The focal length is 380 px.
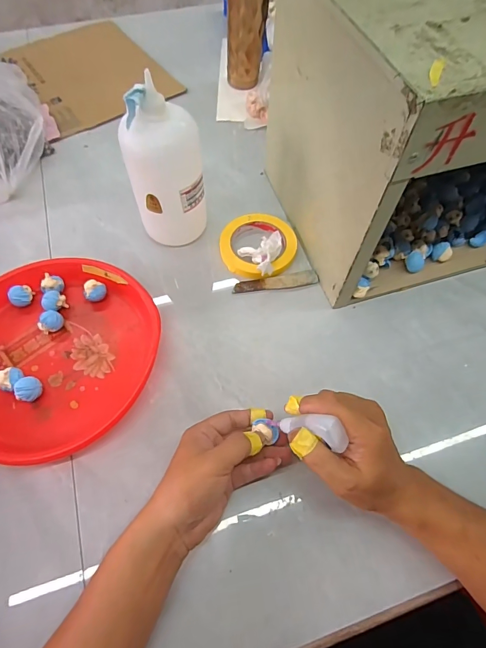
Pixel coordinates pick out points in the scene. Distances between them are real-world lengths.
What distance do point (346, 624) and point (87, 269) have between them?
1.593 ft

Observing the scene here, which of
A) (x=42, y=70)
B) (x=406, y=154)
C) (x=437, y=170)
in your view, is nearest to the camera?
(x=406, y=154)

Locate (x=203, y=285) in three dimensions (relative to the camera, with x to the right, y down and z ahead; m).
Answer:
(-0.056, -0.054, 0.528)

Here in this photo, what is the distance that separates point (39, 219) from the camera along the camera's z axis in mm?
588

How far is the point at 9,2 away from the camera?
1.525 meters

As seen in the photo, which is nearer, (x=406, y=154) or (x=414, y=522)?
(x=406, y=154)

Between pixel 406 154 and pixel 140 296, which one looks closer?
pixel 406 154

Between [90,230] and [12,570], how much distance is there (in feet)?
1.414

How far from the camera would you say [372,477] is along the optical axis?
320mm

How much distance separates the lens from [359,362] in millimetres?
468

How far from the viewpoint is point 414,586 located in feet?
1.190

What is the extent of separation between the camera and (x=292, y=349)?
47.2 cm

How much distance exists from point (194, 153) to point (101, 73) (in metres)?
0.462

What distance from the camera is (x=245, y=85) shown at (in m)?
0.727

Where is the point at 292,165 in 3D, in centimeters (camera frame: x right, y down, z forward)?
(6.8, -21.6, 51.4)

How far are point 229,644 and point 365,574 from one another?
0.142m

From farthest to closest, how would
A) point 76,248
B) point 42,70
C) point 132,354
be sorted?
point 42,70 → point 76,248 → point 132,354

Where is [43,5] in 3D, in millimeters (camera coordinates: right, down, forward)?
(-832, -1324, 1569)

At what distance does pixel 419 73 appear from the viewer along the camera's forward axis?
278 mm

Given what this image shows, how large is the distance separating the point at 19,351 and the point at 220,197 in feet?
1.200

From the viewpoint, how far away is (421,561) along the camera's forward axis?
37.2 cm

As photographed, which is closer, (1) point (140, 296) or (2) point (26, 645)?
(2) point (26, 645)
